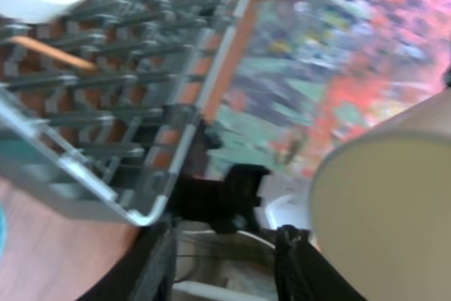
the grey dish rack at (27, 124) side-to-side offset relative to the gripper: 13.9 centimetres left
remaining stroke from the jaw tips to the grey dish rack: 14.2 centimetres
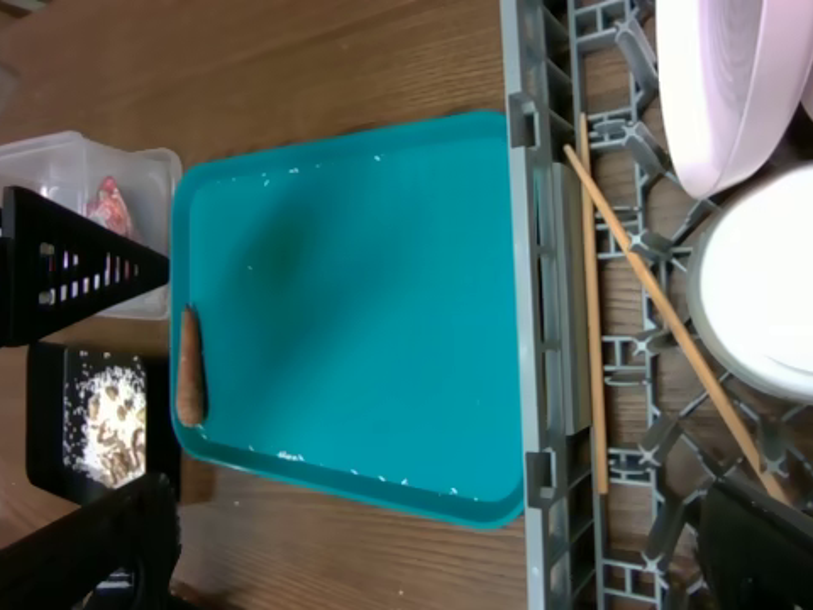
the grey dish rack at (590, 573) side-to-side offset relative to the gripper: 9.4 centimetres right
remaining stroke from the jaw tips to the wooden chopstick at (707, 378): 18.1 centimetres
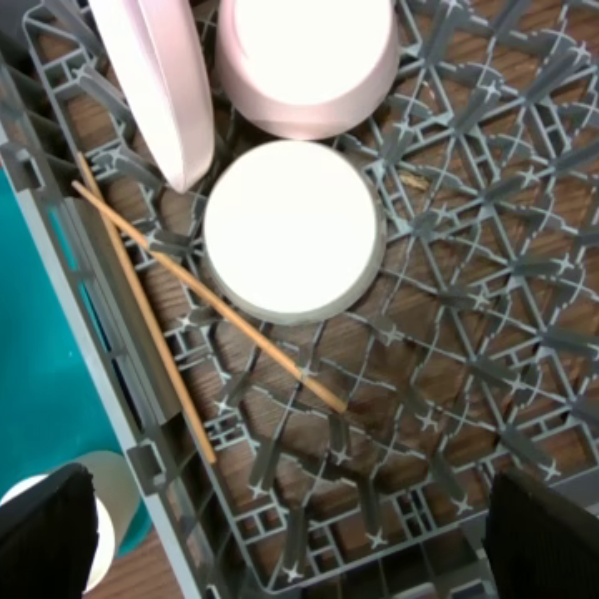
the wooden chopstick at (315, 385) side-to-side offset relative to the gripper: 1.5 centimetres right
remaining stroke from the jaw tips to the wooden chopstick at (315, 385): 23.2 centimetres
